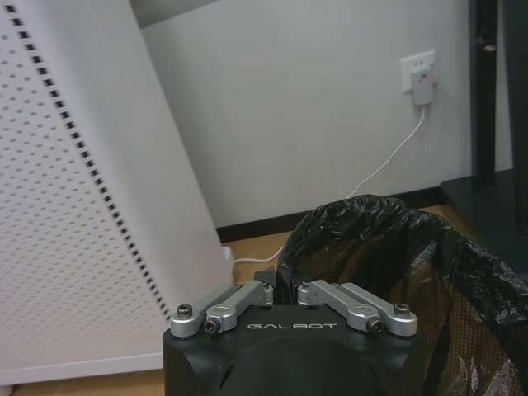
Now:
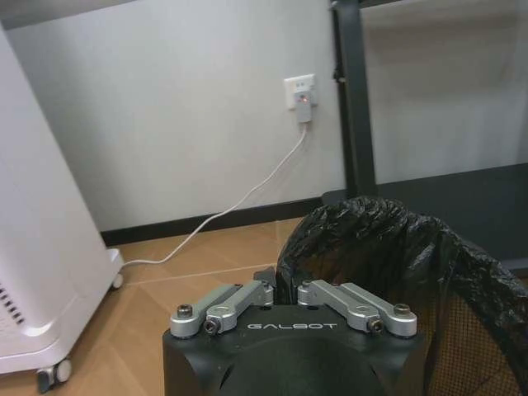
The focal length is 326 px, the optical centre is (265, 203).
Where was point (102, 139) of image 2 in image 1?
[206, 138]
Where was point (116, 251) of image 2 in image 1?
[228, 249]
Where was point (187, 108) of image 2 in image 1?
[294, 99]
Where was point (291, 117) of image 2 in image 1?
[407, 100]
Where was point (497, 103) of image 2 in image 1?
out of view
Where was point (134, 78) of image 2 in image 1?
[240, 72]
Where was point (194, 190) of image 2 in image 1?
[297, 185]
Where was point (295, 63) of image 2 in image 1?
[415, 40]
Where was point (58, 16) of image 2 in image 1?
[170, 17]
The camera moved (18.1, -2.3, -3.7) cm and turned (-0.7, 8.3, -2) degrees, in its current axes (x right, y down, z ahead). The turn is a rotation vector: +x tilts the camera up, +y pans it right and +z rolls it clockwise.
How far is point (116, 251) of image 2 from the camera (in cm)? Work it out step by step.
Same point in image 1: (228, 249)
Lens distortion: small
Without the rotation = (228, 249) rotated by (0.7, -8.3, 2) degrees = (178, 244)
Shift in x = 178 − 116 = 62 px
Pixels from centre = 178 − 265 = -87 px
Depth = (focal length × move right − pixels from centre × move ahead) / shift = (326 × 18.1 − (-87) × (-3.7)) / 62 = (5900.6 − 321.9) / 62 = 5578.7 / 62 = 90.0 cm
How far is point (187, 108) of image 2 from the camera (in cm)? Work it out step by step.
Same point in image 1: (294, 99)
Lens distortion: small
Without the rotation = (294, 99) rotated by (0.7, -8.3, 2) degrees = (250, 95)
Shift in x = 250 − 187 = 63 px
Pixels from centre = 250 − 265 = -15 px
Depth = (focal length × move right − pixels from centre × move ahead) / shift = (326 × 18.1 − (-15) × (-3.7)) / 63 = (5900.6 − 55.5) / 63 = 5845.1 / 63 = 92.8 cm
